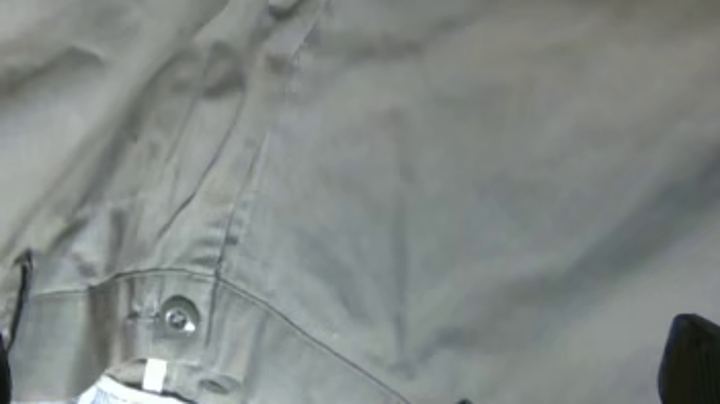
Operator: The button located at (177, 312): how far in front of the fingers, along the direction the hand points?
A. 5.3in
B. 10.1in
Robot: A
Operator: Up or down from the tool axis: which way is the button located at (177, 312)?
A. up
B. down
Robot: B
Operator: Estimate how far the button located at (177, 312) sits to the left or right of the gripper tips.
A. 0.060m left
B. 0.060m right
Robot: A
